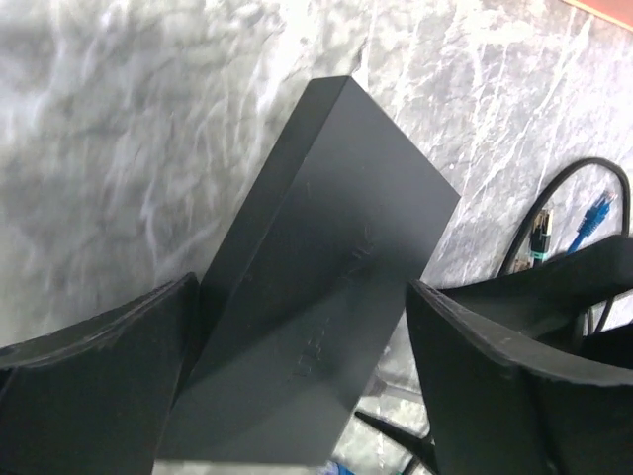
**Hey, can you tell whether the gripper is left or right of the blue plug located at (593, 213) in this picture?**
left

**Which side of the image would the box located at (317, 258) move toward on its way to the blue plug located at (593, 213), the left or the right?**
right

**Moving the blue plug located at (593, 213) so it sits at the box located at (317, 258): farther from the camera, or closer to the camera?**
closer

